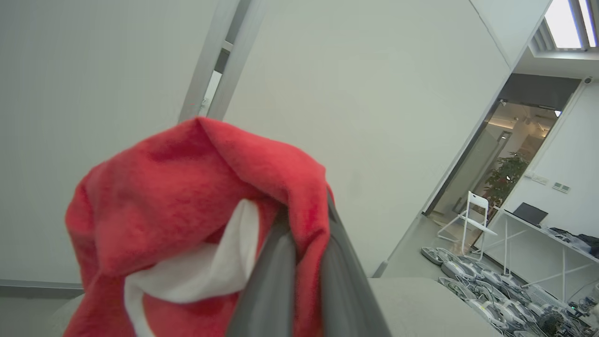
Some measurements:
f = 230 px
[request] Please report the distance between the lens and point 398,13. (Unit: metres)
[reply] 0.560 metres
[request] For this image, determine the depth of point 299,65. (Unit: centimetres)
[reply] 54.3 centimetres
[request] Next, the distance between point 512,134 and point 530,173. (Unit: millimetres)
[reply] 828 millimetres
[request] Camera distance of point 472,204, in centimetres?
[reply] 281.9 centimetres
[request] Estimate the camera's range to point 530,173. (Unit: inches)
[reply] 106.6 inches
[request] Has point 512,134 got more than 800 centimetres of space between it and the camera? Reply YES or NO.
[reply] NO
